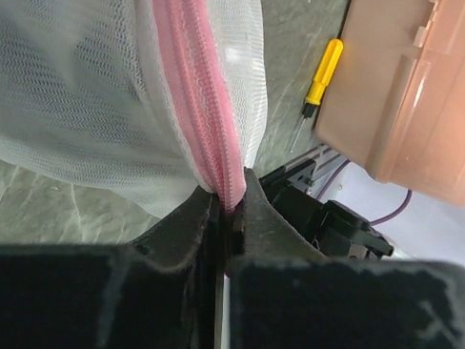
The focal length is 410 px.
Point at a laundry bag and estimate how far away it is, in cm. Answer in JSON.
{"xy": [71, 3], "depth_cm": 11.6}
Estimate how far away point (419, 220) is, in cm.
72.6
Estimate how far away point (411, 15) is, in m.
0.436
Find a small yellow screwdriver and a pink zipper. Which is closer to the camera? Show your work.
Small yellow screwdriver: at (321, 80), depth ≈ 49.6 cm
Pink zipper: at (192, 68), depth ≈ 10.9 cm
Comparison: 10.9 < 49.6
Closer to the camera: pink zipper
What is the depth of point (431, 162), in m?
0.472
